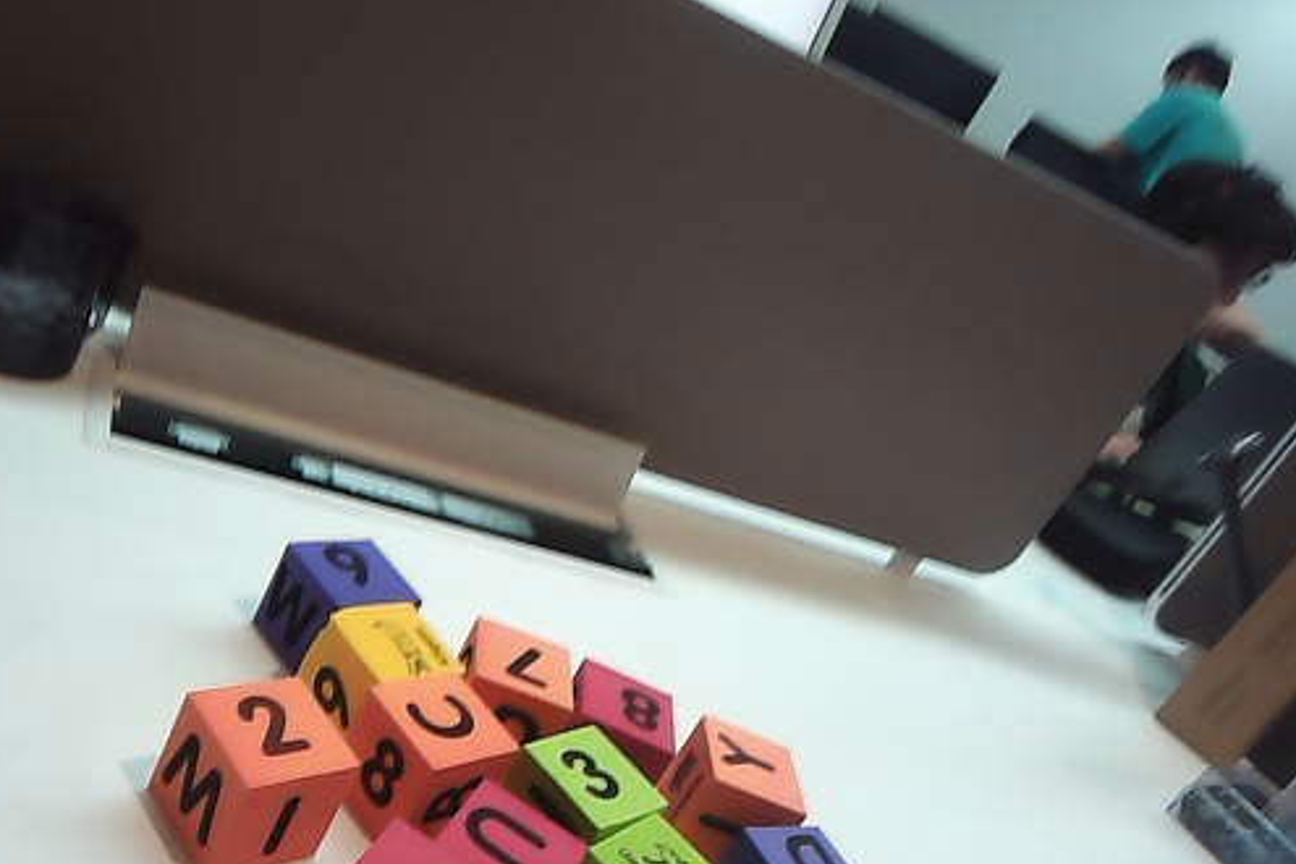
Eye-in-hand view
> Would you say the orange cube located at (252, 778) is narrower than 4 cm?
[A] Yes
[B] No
[B]
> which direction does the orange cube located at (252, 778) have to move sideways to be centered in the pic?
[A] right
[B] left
[A]
